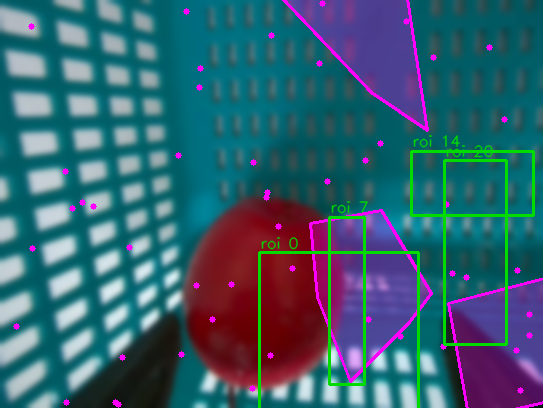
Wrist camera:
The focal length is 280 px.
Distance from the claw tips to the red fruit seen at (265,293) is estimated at 0.8 in.
